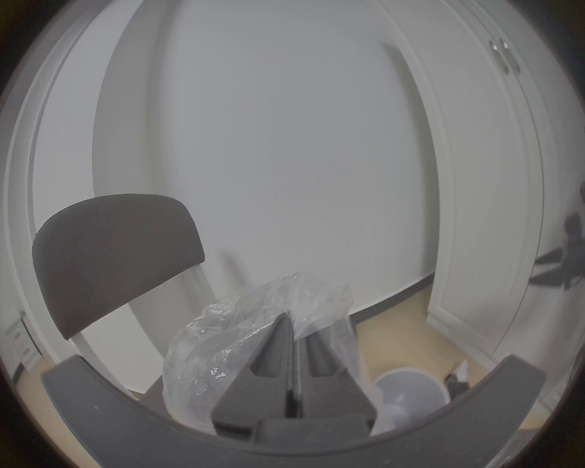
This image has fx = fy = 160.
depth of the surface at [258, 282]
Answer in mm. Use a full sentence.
The z-distance from the camera to the surface at [258, 282] is 611 millimetres.
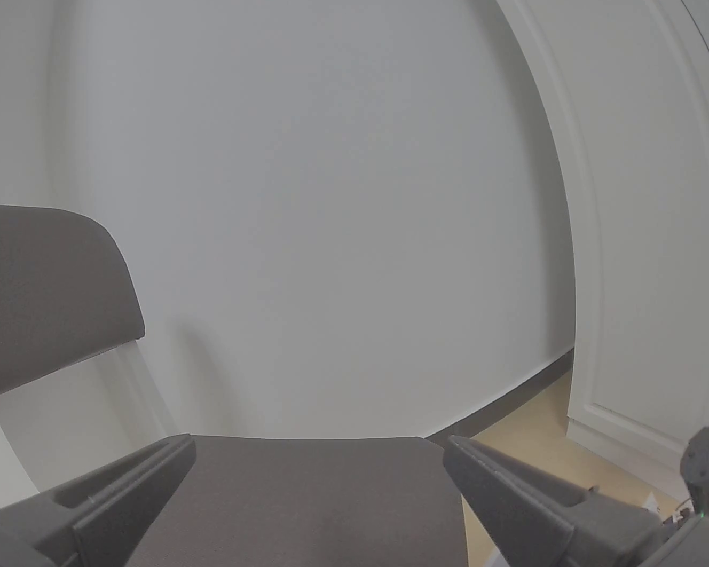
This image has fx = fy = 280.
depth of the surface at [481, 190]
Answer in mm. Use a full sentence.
The z-distance from the camera to the surface at [481, 190] is 701 millimetres.
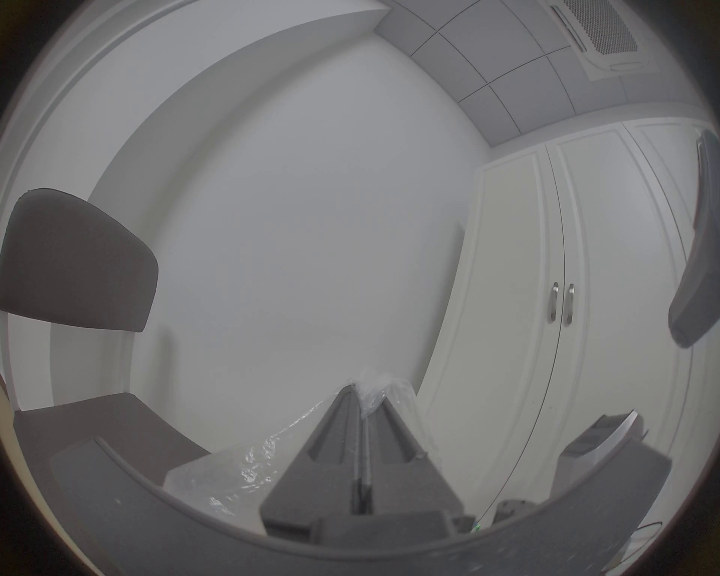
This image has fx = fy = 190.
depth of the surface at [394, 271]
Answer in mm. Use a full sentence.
The z-distance from the camera to the surface at [394, 271] is 833 millimetres.
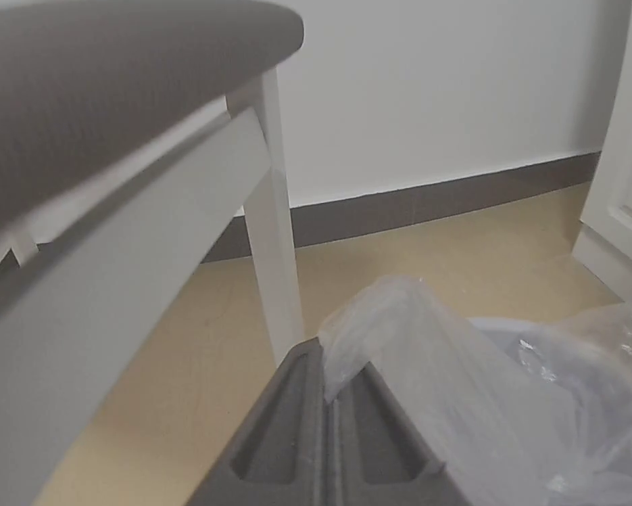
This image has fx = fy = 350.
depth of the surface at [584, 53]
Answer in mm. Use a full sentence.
The z-distance from the camera to the surface at [584, 53] is 548 millimetres.
